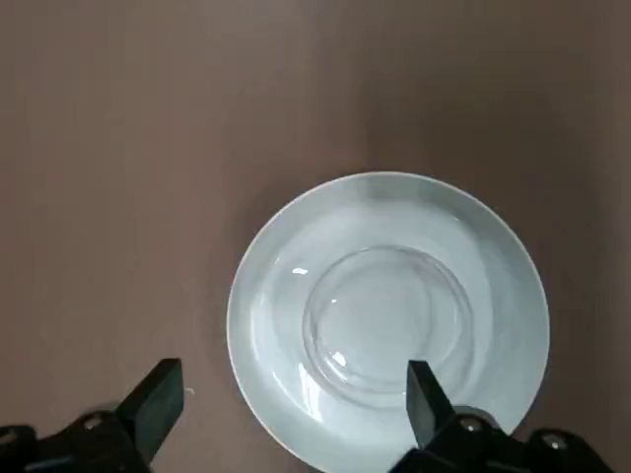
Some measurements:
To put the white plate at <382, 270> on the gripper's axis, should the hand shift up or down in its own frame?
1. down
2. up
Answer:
2.
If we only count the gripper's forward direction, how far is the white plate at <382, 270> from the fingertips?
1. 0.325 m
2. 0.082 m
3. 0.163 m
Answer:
2.
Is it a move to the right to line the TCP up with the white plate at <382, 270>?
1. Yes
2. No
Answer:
1.
